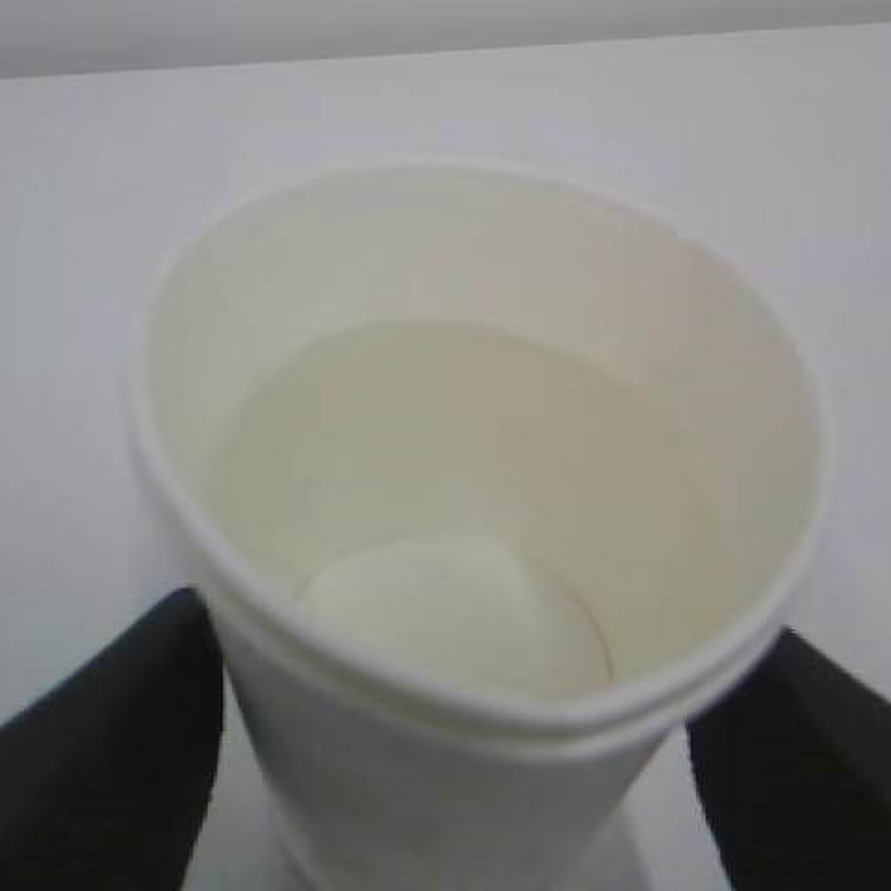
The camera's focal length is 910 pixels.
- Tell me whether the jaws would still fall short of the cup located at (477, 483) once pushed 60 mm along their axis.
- No.
